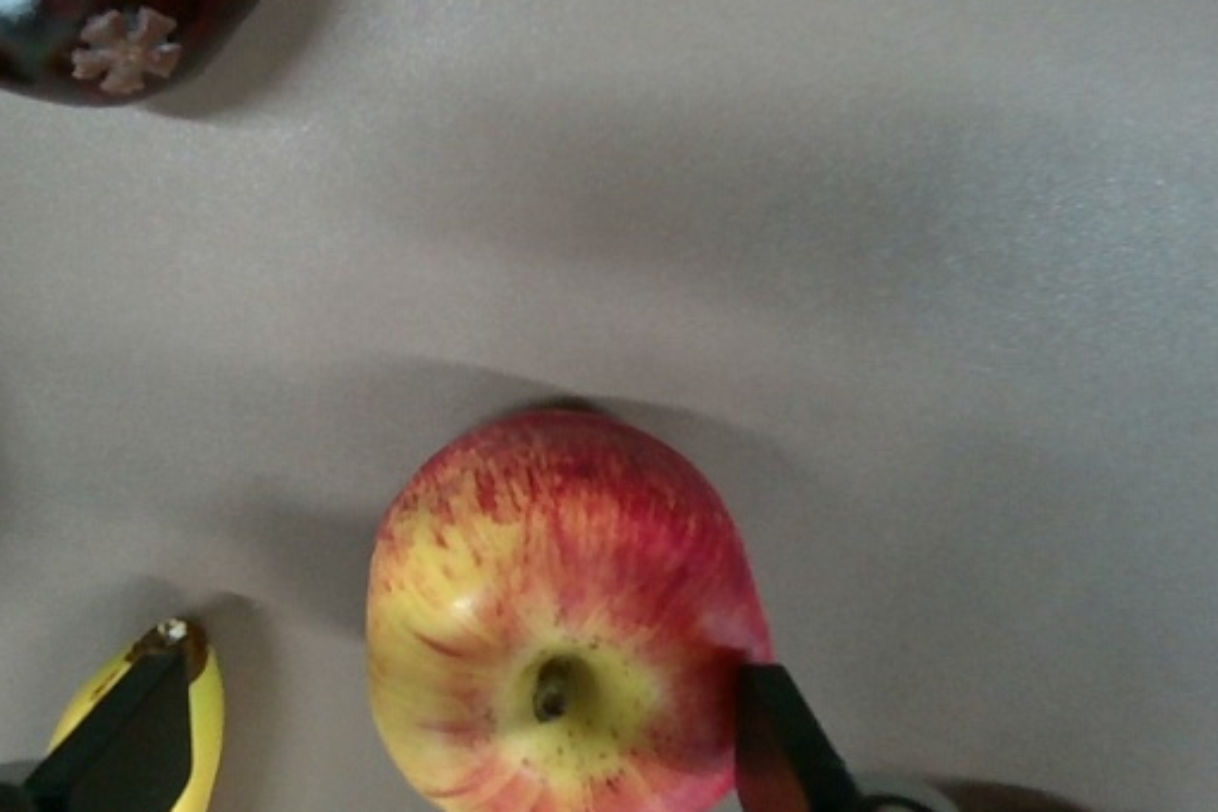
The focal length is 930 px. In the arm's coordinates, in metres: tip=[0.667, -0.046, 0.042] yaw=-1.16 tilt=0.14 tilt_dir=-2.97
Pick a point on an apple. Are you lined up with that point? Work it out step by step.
Apple: at (560, 660)
Where the gripper would land: (460, 708)
Error right in the image ≈ 0.017 m
Error up in the image ≈ 0.017 m
Image right, in the arm's axes = (cos(yaw), sin(yaw)) = (cos(-1.16), sin(-1.16)) = (0.399, -0.917)
Image up, in the arm's axes = (-sin(yaw), cos(yaw)) = (0.917, 0.399)
Move = error right * image right + error up * image up = 0.017 * (0.399, -0.917) + 0.017 * (0.917, 0.399) = (0.022, -0.009) m
Target = tip + move = (0.667, -0.046) + (0.022, -0.009) = (0.689, -0.055) m
Length of the move = sqrt(0.022^2 + (-0.009)^2) = 0.024 m
Lined up (within 0.02 m)? 0.024 >= 0.02, so no
